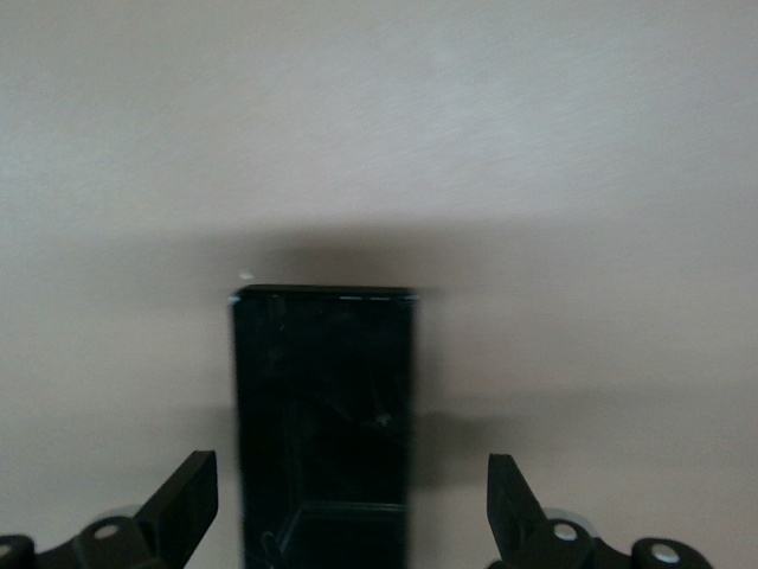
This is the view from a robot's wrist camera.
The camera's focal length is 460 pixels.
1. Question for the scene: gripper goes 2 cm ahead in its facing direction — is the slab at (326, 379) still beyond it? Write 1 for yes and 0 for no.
0
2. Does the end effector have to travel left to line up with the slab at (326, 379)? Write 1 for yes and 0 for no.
1
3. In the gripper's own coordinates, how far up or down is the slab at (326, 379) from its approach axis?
up 2.9 cm
